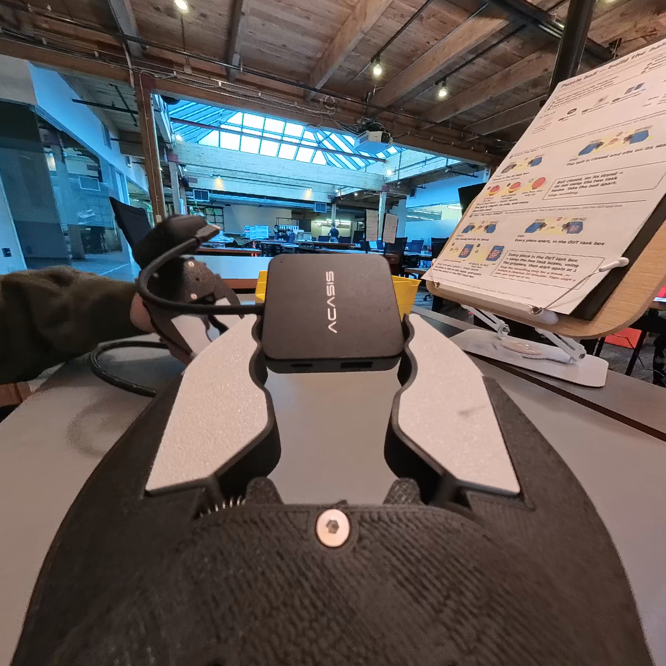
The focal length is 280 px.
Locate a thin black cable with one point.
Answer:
(175,306)

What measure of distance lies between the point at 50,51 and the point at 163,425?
20.201 ft

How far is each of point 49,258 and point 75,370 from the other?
233.61 inches

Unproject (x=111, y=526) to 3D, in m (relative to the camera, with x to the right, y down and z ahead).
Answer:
(-0.042, 0.037, 0.054)

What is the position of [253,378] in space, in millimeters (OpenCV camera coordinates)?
(-25, 15, 90)

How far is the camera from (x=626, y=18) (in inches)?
117.29

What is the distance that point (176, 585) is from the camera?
1.70 inches

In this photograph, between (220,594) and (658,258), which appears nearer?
(220,594)

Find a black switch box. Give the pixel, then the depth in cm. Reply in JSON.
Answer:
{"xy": [330, 306], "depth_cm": 12.5}

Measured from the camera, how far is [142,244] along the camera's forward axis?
0.903 ft

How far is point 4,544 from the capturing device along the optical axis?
6.09 inches

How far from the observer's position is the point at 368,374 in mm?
385

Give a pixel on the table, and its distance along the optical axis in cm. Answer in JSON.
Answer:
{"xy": [576, 450], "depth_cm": 25.6}

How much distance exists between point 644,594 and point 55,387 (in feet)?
1.66

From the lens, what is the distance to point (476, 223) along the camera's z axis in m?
0.52

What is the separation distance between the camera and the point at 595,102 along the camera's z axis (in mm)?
433

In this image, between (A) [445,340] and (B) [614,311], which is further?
(B) [614,311]

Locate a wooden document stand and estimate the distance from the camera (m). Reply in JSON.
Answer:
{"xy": [622, 310], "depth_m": 0.290}

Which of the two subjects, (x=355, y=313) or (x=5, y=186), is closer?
(x=355, y=313)

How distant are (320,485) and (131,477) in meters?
0.17

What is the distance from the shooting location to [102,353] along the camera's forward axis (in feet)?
1.27
